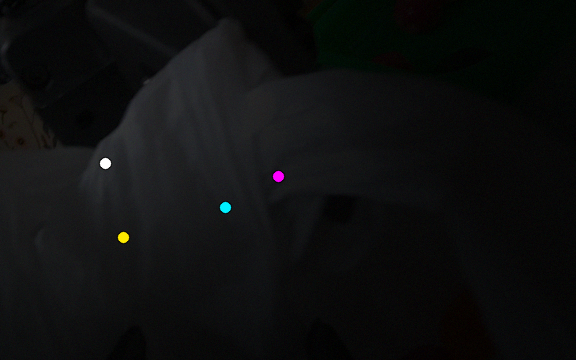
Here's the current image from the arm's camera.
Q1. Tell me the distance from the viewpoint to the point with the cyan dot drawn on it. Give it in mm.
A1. 78 mm

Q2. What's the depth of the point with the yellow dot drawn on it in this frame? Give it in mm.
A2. 82 mm

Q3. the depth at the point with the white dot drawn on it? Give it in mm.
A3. 79 mm

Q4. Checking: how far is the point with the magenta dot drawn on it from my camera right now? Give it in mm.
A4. 73 mm

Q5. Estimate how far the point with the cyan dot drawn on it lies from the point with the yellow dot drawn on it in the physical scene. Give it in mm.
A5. 24 mm

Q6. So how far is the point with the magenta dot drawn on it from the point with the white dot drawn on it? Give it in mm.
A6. 37 mm

